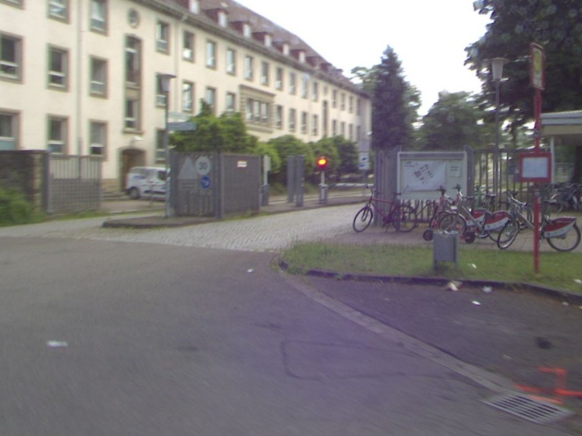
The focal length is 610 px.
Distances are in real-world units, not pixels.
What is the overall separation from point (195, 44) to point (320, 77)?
24.0m

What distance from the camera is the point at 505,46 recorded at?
3242cm

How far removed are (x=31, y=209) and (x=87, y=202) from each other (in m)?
3.06

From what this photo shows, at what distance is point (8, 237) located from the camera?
14718 mm

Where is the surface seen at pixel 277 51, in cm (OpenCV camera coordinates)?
(-113, -1451, 5449)

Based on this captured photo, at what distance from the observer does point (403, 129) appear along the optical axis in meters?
77.2

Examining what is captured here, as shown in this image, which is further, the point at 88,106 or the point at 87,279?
the point at 88,106

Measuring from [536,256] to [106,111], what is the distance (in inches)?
1196

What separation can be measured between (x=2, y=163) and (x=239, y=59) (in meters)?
28.4

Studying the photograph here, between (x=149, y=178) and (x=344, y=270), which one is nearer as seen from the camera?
(x=344, y=270)

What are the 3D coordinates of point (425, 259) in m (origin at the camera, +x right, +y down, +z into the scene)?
(2.36, 0.69, 10.55)

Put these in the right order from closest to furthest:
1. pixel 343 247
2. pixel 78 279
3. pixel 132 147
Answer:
pixel 78 279, pixel 343 247, pixel 132 147

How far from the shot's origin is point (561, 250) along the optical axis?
11493mm

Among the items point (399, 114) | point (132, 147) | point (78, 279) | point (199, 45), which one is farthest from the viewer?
point (399, 114)

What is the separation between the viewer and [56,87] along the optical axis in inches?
1294

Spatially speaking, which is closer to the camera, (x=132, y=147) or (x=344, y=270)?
(x=344, y=270)

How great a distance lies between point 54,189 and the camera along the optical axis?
23.9 m

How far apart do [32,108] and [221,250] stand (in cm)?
2251

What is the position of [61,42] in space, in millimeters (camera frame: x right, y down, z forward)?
(-11967, -8887, 32880)

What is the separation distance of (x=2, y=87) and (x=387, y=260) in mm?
25505

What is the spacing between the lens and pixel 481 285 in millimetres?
8594

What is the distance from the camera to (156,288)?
8916mm

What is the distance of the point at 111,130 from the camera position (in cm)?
3665
